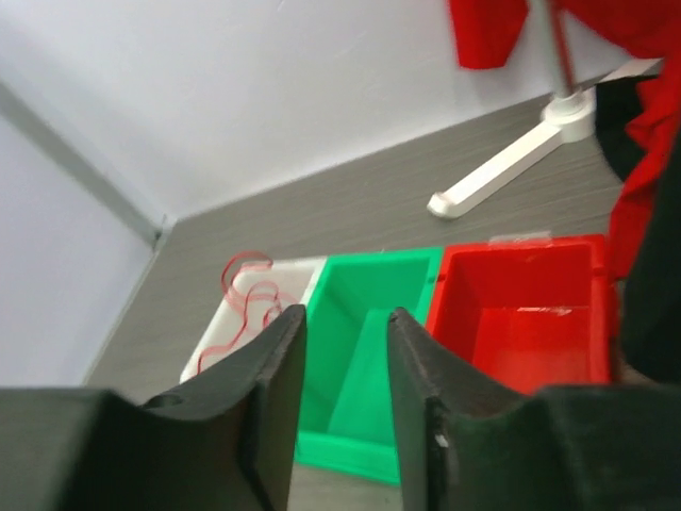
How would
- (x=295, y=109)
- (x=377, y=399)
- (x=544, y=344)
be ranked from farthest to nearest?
(x=295, y=109)
(x=377, y=399)
(x=544, y=344)

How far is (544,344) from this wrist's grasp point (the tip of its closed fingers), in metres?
0.274

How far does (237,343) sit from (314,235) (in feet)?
0.660

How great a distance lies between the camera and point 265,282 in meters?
0.502

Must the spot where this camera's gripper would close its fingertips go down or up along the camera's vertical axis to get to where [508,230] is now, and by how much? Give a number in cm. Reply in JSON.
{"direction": "up", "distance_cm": 4.5}

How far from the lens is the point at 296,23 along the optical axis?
1.969 feet

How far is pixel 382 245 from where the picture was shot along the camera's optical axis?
547mm

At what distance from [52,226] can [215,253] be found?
0.295 meters

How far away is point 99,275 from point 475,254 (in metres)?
0.722

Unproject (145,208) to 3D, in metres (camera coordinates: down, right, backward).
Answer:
(-0.092, -0.381, -0.908)

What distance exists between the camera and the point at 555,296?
0.368 meters

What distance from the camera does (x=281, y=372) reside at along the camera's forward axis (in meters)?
0.107

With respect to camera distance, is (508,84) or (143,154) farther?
(143,154)

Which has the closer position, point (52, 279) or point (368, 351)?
point (368, 351)

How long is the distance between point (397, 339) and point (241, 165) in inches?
27.82

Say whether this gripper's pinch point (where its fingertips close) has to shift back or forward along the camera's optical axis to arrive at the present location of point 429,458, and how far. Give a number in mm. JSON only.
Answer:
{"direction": "back", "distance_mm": 68}

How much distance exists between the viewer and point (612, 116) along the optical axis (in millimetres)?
475

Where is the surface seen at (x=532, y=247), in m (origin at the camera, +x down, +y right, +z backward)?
(-0.006, 0.143, -0.338)

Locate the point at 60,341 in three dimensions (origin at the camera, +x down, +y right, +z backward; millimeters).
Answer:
(140, -459, -758)

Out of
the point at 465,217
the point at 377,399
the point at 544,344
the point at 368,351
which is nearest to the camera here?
the point at 544,344

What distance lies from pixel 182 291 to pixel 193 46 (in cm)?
35.4

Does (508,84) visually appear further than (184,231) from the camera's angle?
No

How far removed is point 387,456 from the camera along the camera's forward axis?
32.4cm

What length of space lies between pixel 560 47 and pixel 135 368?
64.3 cm

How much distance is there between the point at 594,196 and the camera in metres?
0.437

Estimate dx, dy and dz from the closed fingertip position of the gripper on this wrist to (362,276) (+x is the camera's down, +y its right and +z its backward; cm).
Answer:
(0.0, 2.0, -29.2)

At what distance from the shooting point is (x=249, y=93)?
27.00 inches
